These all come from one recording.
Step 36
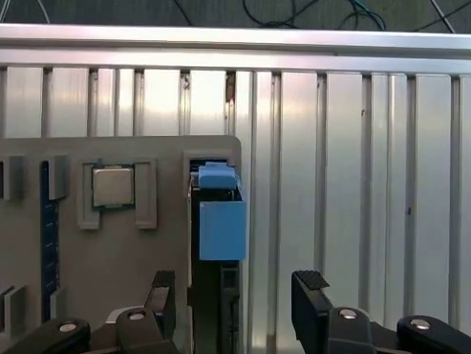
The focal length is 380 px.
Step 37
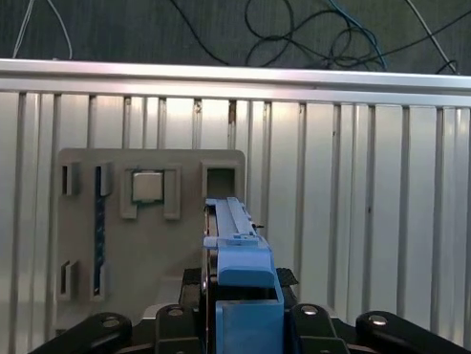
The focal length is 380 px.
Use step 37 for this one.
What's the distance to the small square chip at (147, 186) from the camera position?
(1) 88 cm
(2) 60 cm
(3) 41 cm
3
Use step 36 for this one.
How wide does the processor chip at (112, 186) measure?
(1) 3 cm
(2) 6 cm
1
